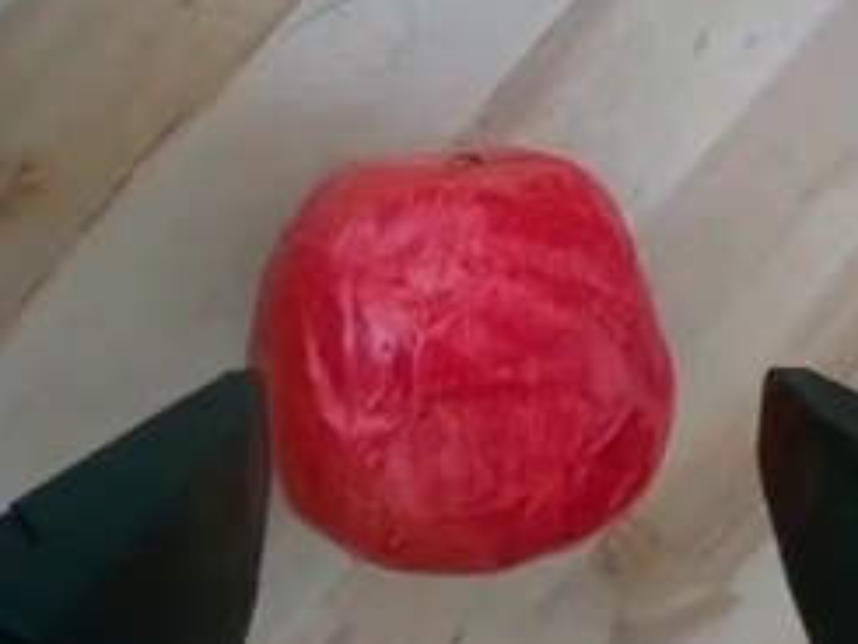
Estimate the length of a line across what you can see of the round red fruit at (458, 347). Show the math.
Real size ≈ 7.1 cm
Endpoints: (422, 154), (501, 570)
Apparent size = √((501 − 422)² + (570 − 154)²) = 423 px
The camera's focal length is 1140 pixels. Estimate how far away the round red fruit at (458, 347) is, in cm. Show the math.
Distance from the camera = focal length × real size / apparent size = 1140 × 7.1 / 423 = 19.1 cm
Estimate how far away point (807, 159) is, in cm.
26.3
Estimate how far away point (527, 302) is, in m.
0.181
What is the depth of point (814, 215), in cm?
26.5
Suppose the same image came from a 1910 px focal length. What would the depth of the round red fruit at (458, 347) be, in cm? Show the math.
Distance from the camera = focal length × real size / apparent size = 1910 × 7.1 / 423 = 32.1 cm
